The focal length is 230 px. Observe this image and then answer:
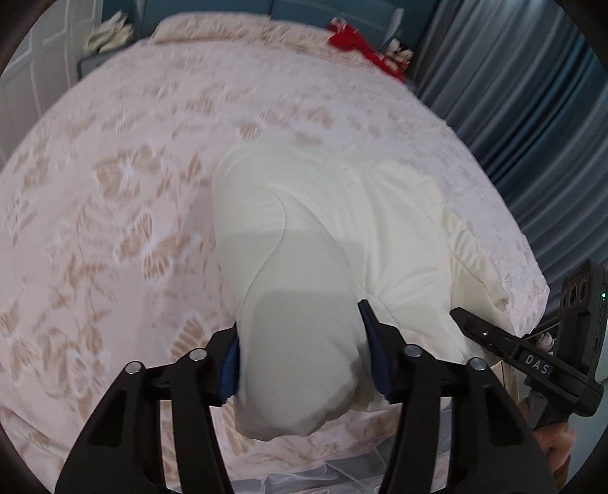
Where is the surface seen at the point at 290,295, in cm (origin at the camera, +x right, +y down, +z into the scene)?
(-0.6, 2.2, 10.3)

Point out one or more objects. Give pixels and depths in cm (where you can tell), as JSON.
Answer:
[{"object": "red cloth", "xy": [357, 42]}, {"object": "cream quilted padded jacket", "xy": [327, 236]}, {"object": "pink floral bedspread", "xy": [114, 190], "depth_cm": 26.3}]

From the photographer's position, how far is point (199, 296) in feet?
0.76

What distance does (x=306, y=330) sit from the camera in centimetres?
9.2

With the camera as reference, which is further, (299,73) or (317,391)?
(299,73)

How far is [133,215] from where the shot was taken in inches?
10.06

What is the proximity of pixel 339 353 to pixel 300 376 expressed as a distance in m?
0.02

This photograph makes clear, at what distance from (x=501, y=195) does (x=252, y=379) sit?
5.295 ft

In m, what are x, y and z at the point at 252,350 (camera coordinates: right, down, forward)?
(-0.021, 0.043, 0.089)

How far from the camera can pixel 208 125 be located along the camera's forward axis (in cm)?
39.1

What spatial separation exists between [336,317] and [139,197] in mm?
322

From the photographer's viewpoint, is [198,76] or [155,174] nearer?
[155,174]

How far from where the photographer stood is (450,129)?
935mm

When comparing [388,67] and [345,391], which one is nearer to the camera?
[345,391]

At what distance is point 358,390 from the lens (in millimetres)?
87

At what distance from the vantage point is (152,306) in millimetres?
208

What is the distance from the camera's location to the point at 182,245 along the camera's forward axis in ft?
0.84

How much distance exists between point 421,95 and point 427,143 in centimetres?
136.1
